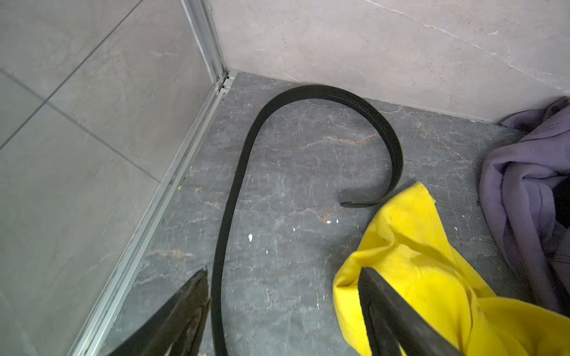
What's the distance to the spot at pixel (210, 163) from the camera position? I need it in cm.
37.9
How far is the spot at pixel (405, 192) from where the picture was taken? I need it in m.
0.331
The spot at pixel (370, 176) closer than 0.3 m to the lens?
Nope
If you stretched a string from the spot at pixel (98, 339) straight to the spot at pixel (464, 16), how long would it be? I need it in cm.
68.3
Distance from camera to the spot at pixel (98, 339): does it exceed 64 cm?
Nope
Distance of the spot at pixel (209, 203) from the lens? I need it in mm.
347
